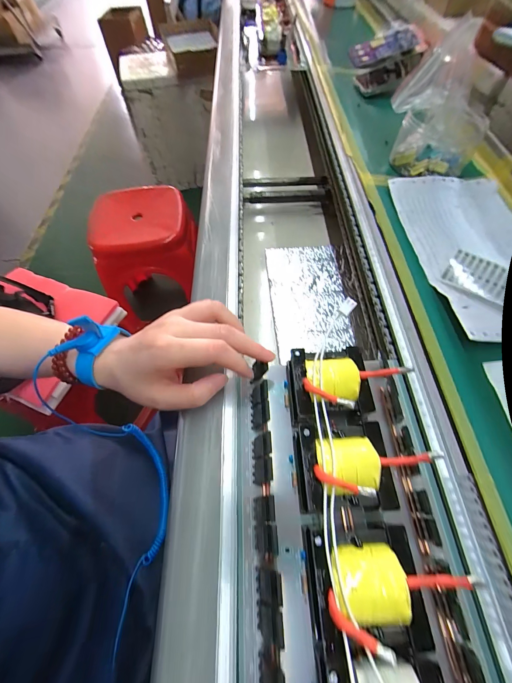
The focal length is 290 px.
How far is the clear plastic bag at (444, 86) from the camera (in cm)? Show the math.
Endpoints: (458, 21), (457, 176)
Real size ≈ 18.8 cm
Size in pixels = √((458 - 457)² + (176 - 21)²) = 155 px
Depth = focal length · real size / size in pixels = 290 · 18.8 / 155 = 35.2 cm
